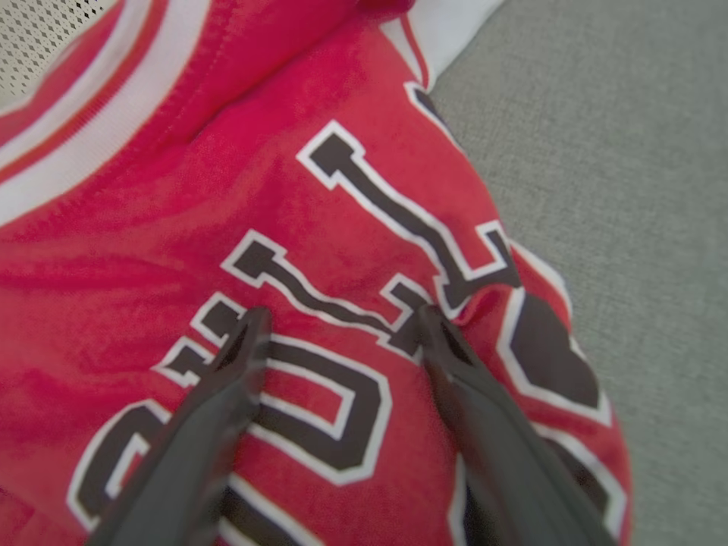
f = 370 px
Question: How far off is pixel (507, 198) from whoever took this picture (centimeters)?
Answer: roughly 13.4 centimeters

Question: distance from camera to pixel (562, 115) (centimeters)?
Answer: roughly 14.3 centimeters

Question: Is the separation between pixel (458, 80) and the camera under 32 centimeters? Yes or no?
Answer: yes

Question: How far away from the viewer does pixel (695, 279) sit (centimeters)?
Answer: roughly 13.1 centimeters

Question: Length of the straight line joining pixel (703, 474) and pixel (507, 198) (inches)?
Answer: roughly 4.5 inches

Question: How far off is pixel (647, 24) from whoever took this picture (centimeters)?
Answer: roughly 15.8 centimeters

